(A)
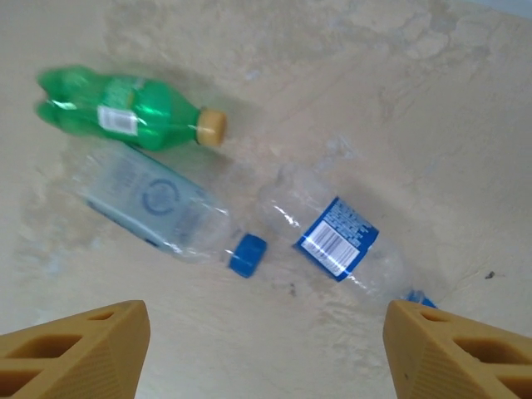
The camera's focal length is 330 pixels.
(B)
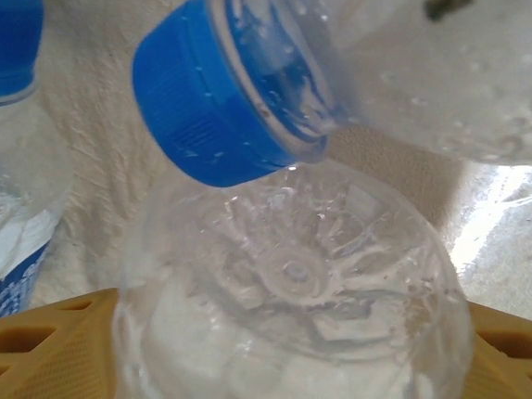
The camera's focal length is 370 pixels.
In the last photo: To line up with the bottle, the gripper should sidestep left.
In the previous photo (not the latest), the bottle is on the left.
